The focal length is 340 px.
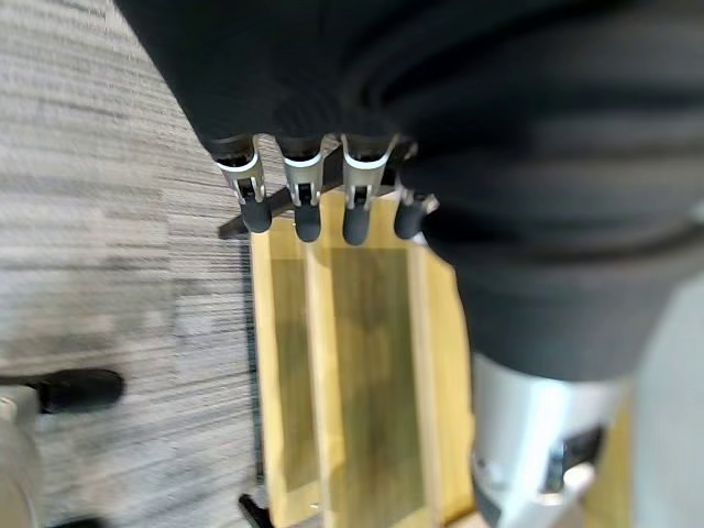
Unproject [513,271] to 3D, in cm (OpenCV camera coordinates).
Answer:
(2.8, -0.2, 6.3)

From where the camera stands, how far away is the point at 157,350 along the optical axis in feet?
1.873

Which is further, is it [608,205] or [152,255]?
[152,255]

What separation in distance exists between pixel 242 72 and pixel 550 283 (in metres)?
0.069

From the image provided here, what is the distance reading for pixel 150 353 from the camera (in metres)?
0.564

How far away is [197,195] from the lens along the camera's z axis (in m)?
0.605

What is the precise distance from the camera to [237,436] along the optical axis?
64.7 cm

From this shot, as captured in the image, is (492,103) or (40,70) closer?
(492,103)

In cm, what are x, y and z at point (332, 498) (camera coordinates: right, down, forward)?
(-3.6, 28.2, 44.9)

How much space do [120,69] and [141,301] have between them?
370mm

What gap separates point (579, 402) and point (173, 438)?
66.7 centimetres

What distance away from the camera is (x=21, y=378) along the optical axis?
471 millimetres

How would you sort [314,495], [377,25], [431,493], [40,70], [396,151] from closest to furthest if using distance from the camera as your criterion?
[377,25]
[396,151]
[431,493]
[40,70]
[314,495]

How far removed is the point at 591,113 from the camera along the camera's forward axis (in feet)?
0.147

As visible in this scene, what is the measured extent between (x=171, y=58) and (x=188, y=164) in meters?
0.618

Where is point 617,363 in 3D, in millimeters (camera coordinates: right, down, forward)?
(54, 17, 71)

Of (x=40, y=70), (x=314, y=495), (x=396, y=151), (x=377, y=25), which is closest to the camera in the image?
(x=377, y=25)

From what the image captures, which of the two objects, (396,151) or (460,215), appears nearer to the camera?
(460,215)

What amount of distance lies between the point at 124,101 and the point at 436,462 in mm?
672

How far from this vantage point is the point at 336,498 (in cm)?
45.2

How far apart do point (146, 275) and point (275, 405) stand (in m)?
0.307

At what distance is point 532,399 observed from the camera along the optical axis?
0.081m

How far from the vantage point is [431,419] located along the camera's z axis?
11.78 inches
